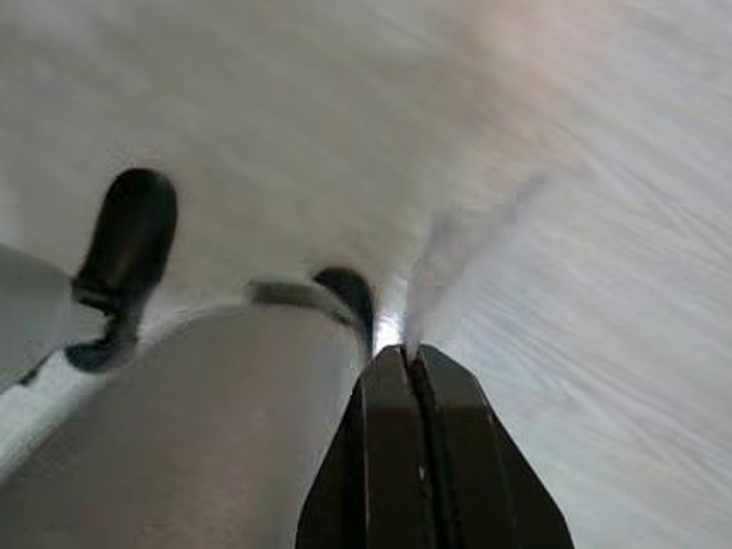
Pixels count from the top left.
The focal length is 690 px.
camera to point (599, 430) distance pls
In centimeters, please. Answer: 60.7 centimeters.
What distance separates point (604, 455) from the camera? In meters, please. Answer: 0.610 meters.
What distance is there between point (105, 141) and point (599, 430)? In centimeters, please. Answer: 49.6 centimeters.
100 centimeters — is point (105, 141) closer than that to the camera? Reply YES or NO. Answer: YES.
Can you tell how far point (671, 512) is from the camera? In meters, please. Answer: 0.617 meters.
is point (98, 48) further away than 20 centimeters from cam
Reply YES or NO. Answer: YES.
